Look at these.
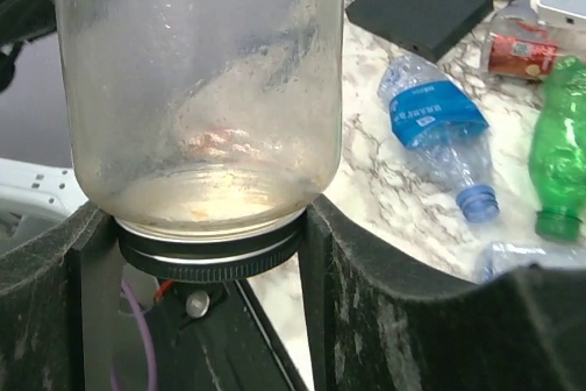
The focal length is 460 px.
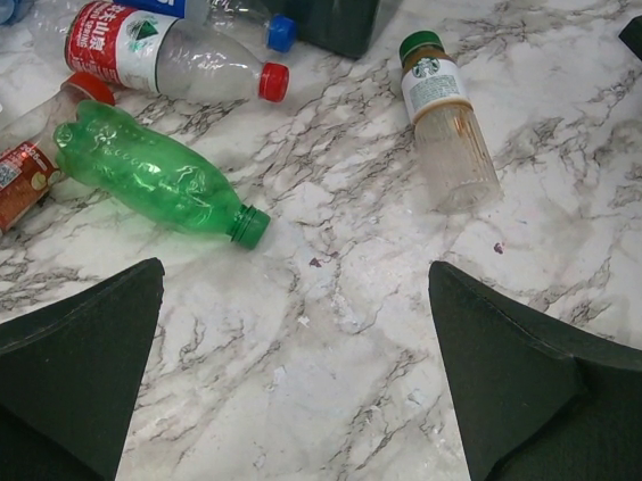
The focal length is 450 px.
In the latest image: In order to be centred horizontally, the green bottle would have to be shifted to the right.
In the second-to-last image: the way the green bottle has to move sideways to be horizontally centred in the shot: left.
